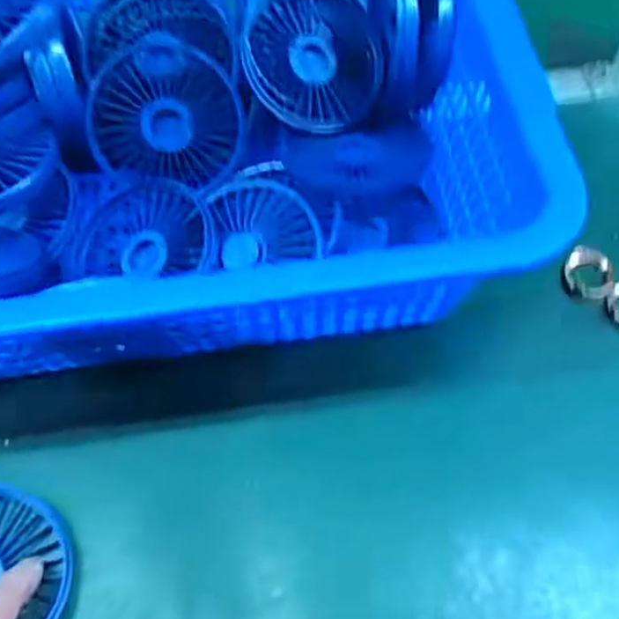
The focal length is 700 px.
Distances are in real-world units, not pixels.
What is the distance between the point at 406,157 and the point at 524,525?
0.214m

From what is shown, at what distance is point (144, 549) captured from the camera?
0.345m

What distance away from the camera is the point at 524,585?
1.050 ft

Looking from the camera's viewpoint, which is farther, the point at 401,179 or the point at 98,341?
the point at 401,179

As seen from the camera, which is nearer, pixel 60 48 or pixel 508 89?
pixel 508 89

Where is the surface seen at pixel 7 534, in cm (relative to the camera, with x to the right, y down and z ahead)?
(-14.8, 11.0, 34.3)

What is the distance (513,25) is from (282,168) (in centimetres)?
15.1

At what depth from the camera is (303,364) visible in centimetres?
38.9

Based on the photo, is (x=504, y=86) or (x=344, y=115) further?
(x=344, y=115)

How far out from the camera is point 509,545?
0.331 meters

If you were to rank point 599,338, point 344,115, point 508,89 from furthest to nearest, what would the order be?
point 344,115 > point 599,338 > point 508,89

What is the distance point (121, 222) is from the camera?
16.75 inches

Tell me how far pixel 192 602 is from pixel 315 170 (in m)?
0.248

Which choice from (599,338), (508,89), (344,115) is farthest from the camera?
(344,115)

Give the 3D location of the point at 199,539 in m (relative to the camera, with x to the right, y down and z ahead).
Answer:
(-0.055, 0.114, 0.347)

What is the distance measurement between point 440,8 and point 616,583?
0.304 meters

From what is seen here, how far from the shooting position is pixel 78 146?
0.408 meters

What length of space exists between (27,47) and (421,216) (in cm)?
23.7

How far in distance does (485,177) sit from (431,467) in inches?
5.87

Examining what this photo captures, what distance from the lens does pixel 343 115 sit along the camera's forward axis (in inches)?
16.98

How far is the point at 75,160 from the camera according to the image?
0.411m

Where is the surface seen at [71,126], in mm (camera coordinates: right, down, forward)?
(-136, -104, 404)

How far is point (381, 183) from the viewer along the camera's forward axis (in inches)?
16.37
